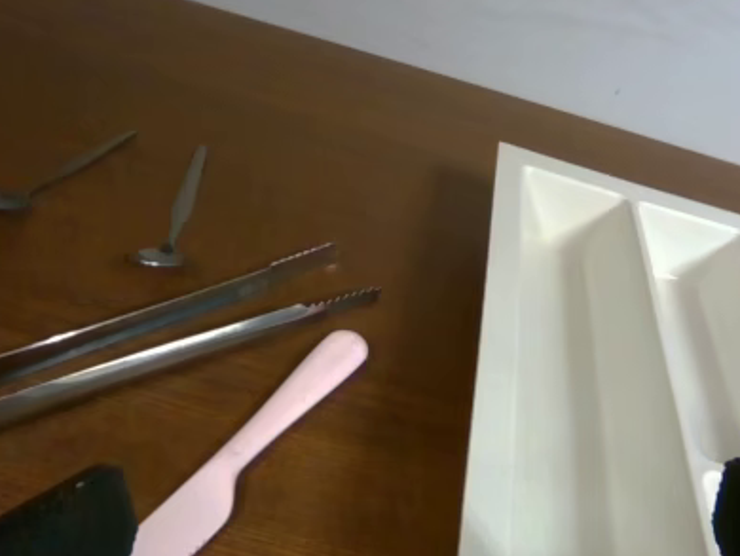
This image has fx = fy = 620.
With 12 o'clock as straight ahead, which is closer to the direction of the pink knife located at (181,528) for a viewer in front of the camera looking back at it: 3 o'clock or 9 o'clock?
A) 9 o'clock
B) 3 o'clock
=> B) 3 o'clock
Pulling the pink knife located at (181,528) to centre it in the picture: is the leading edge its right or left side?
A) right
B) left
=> A) right
